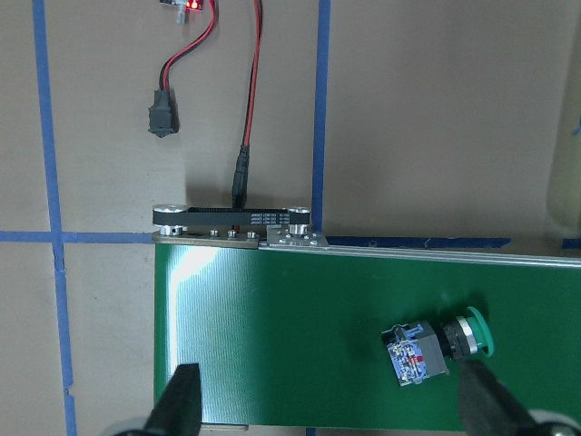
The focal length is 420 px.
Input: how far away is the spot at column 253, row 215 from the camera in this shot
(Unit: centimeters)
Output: The depth is 33.8 cm.
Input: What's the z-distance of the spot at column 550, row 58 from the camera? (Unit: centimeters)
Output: The spot at column 550, row 58 sits about 37.4 cm away.
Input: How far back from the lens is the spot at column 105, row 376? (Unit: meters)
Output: The camera is 0.412 m from the spot at column 105, row 376.
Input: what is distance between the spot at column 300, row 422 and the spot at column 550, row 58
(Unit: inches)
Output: It comes to 15.1 in.
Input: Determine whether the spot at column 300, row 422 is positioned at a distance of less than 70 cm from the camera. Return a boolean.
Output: True
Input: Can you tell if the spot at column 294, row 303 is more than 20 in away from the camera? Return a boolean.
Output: False
